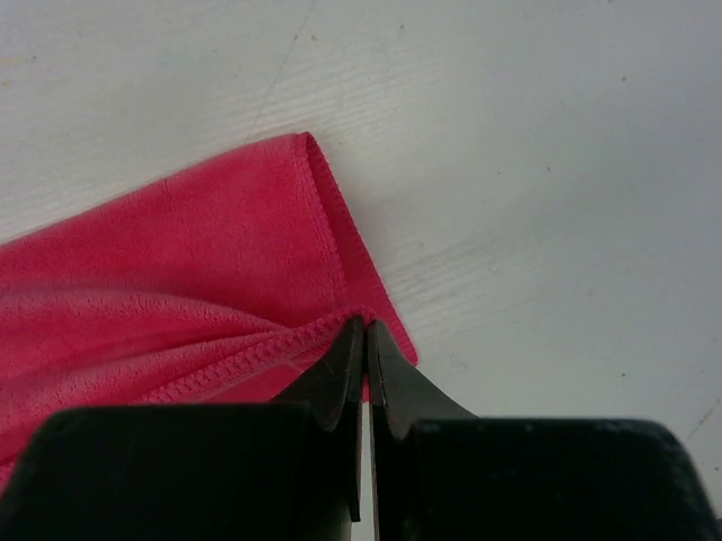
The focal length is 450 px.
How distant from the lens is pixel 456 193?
0.716 feet

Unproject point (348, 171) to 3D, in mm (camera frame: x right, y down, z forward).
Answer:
(-10, -50, 211)

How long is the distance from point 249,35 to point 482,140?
117 millimetres

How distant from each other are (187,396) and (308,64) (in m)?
0.158

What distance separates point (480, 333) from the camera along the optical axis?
9.23 inches

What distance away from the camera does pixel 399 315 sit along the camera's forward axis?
0.747 ft

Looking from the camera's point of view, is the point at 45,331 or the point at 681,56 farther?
the point at 681,56

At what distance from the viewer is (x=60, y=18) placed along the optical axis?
18.6cm

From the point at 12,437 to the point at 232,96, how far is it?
0.608 ft

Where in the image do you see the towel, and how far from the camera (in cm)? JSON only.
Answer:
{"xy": [169, 259], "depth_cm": 20.2}

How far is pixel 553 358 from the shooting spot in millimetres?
242

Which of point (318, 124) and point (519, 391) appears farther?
point (519, 391)

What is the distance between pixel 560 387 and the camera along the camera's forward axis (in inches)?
9.68

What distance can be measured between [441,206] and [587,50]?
0.102m

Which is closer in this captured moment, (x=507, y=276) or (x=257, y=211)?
(x=257, y=211)

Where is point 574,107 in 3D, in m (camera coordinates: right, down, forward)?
(0.100, -0.083, 0.216)

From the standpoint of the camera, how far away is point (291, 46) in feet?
0.648

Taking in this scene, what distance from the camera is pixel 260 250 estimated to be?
204 millimetres
